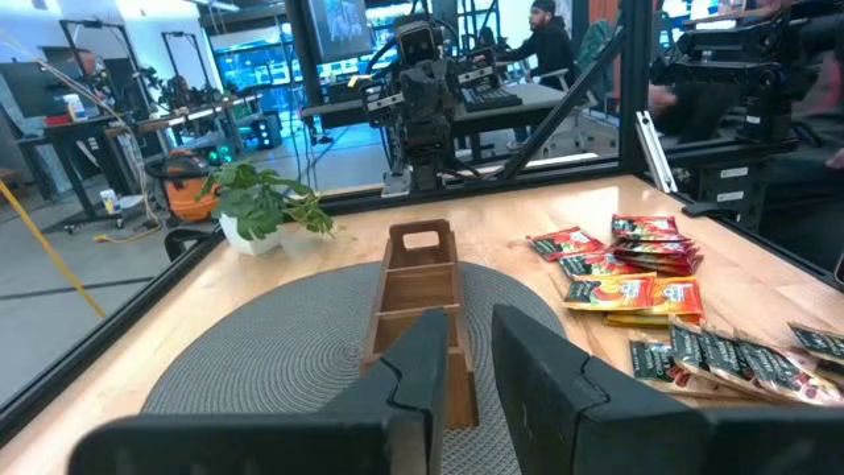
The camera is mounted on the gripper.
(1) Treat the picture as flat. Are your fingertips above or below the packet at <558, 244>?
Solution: Below
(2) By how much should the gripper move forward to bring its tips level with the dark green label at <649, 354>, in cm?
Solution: Approximately 18.5 cm
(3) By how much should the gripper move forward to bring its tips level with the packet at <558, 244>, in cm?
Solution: Approximately 39.1 cm
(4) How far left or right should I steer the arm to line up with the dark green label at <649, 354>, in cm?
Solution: 16.3 cm right
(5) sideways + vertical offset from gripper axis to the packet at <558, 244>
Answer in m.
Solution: 0.149 m right, 0.124 m down
